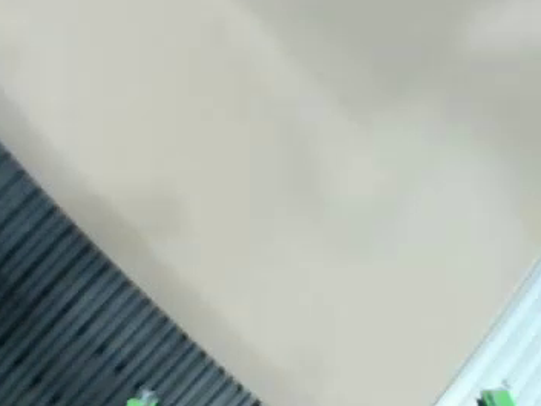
Operator: Tell me how far into the scene pixel (13, 305) sits, measured from the camera. Give it in mm. Number only.
Robot: 303
Operator: What's the camera's distance to pixel (308, 88) (mm)? Number only.
Robot: 394
Operator: What distance separates pixel (393, 388) from the camera (mm)? Number only.
Robot: 381
Operator: When you look at this photo, can you tell me which of the two, pixel (509, 183) or pixel (108, 245), is positioned farther away from the camera that took it?
Robot: pixel (509, 183)
Operator: Work out how far pixel (414, 86) is from the camera's viewpoint. Give it in mm. Number only.
Robot: 417
Operator: distance from camera to pixel (183, 55) (mm)? Number only.
Robot: 374
